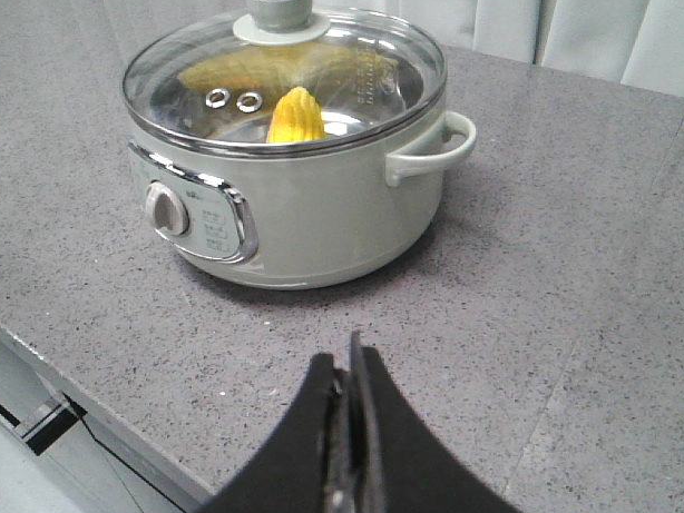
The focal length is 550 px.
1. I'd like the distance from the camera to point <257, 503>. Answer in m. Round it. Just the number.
0.07
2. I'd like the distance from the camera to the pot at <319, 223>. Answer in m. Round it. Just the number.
0.36
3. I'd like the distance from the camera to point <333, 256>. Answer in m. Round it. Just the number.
0.38
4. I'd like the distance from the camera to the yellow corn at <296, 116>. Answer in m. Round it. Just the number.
0.43
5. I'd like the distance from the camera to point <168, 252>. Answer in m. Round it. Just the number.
0.46
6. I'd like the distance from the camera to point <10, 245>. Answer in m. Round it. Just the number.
0.48
